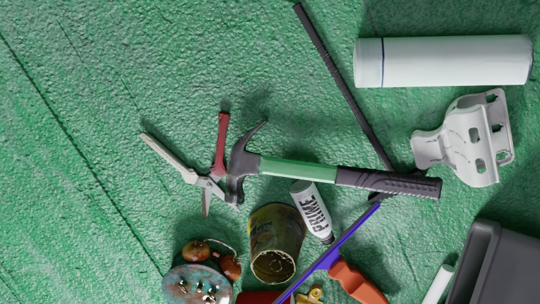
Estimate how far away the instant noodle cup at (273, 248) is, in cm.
92.3
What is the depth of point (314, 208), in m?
0.907
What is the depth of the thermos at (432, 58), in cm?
77.4
